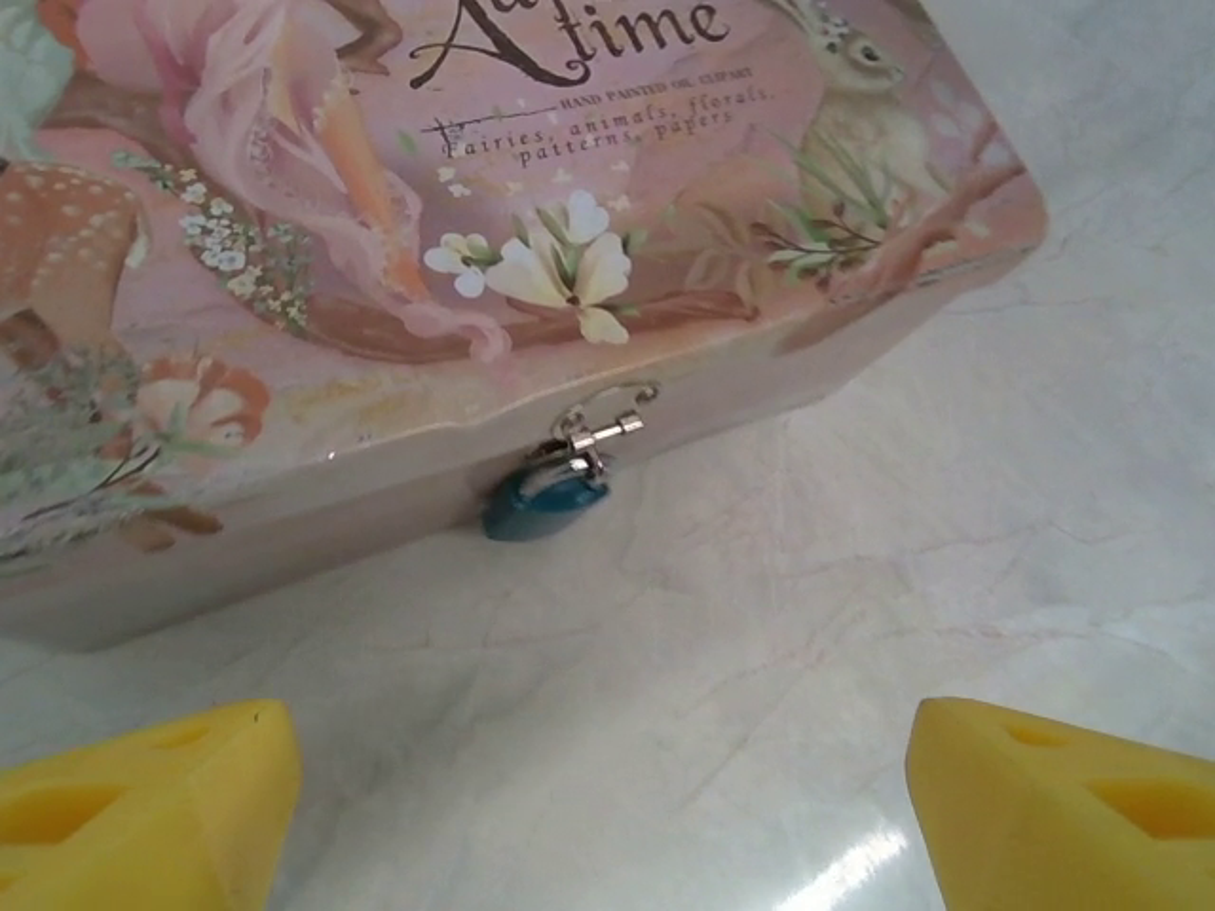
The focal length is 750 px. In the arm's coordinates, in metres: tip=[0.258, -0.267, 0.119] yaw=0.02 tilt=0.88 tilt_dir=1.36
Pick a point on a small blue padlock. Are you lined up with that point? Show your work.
Small blue padlock: pixel (559, 483)
Spot straight below the gripper: (491, 754)
Offset right in the image ≈ 0.005 m
Offset up in the image ≈ 0.053 m
Image right, in the arm's axes = (cos(yaw), sin(yaw)) = (cos(0.02), sin(0.02)) = (1.000, 0.020)
Image up, in the arm's axes = (-sin(yaw), cos(yaw)) = (-0.020, 1.000)
Move = offset right × image right + offset up × image up = 0.005 × (1.000, 0.020) + 0.053 × (-0.020, 1.000) = (0.004, 0.053) m
Goal = tip + move = (0.258, -0.267) + (0.004, 0.053) = (0.262, -0.214) m
Length of the move = √(0.004² + 0.053²) = 0.053 m
Lined up (within 0.02 m)? 0.053 ≥ 0.02, so no
